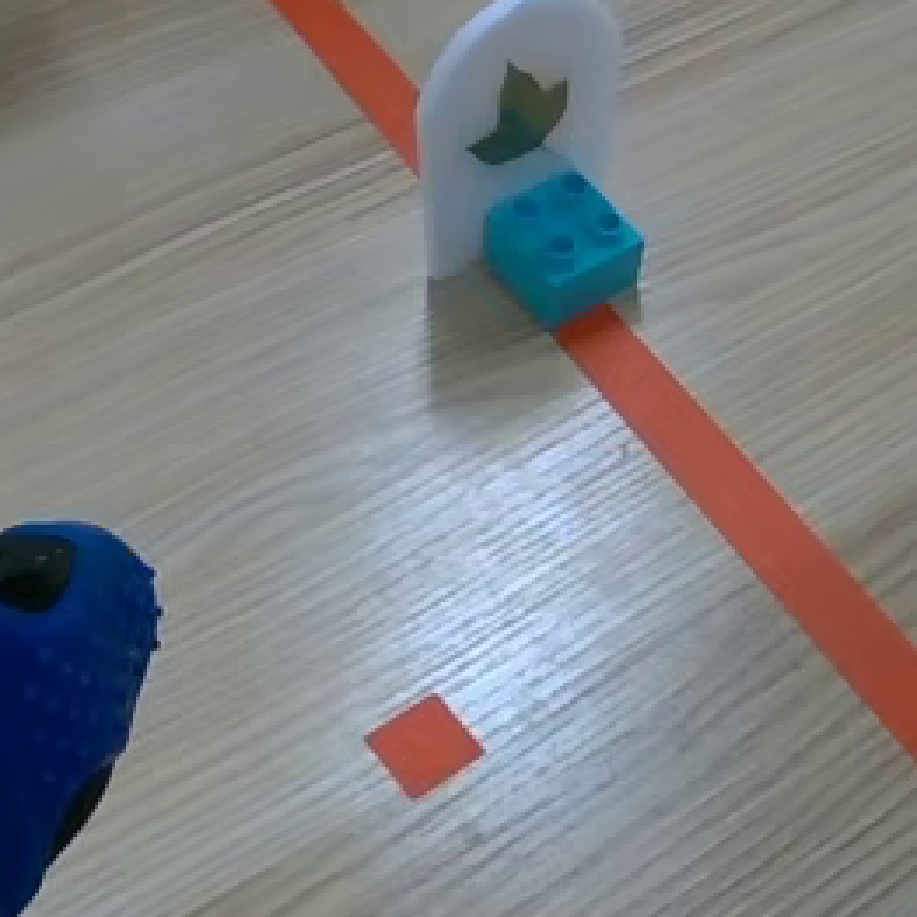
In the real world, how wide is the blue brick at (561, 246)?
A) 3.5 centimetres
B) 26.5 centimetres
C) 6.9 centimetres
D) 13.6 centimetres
A
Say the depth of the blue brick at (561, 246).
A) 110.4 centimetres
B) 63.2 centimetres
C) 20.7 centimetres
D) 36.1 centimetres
D
